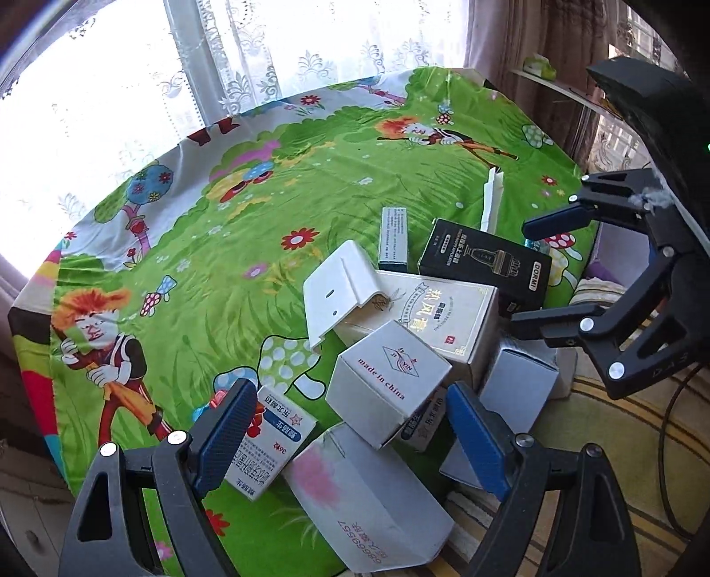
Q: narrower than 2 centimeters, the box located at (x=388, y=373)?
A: No
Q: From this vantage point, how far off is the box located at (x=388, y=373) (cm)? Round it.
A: 11
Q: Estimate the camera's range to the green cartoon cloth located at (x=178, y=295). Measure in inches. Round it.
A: 11
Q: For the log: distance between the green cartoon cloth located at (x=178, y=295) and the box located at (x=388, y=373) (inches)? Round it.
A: 10
